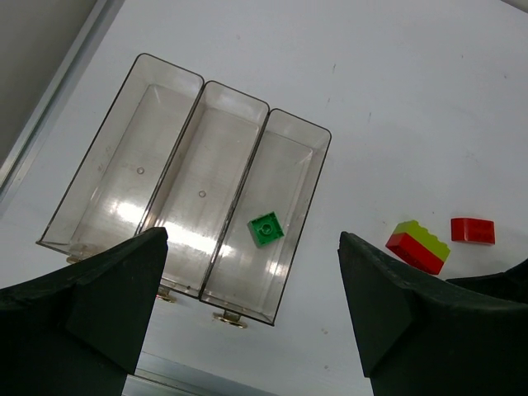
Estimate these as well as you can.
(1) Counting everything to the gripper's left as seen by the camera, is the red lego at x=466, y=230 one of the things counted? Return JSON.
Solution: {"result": "no"}
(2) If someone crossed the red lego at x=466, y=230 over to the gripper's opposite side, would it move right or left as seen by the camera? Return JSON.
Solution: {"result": "left"}
